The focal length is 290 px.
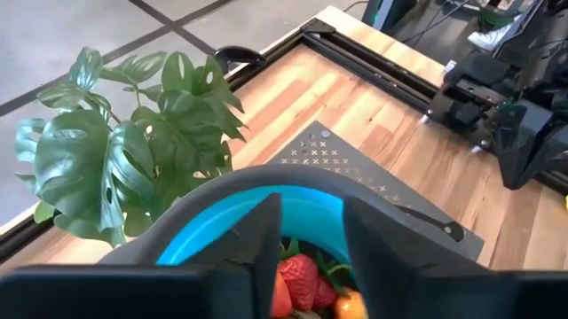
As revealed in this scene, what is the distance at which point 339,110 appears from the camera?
1.813ft

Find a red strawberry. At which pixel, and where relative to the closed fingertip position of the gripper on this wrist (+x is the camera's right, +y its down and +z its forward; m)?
(297,274), offset (-0.002, 0.056, 0.083)

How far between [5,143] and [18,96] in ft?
1.113

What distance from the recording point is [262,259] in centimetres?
6.8

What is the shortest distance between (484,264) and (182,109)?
463mm

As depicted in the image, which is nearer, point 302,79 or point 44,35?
point 302,79

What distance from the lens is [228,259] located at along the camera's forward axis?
6.1cm

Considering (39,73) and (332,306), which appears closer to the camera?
(332,306)

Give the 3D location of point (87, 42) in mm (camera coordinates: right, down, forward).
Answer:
(-1307, -789, 1869)

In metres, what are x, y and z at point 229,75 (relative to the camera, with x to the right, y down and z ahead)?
(-0.107, -0.163, 0.543)

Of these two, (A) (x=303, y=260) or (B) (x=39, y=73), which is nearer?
(A) (x=303, y=260)

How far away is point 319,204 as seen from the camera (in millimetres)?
222

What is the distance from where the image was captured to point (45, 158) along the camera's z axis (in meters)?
0.200

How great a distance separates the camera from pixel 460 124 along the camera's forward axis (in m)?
0.546

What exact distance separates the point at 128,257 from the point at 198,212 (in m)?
0.049

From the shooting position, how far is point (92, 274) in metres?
0.035

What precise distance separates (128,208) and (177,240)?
5.1 centimetres

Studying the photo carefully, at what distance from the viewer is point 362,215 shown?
3.37 inches
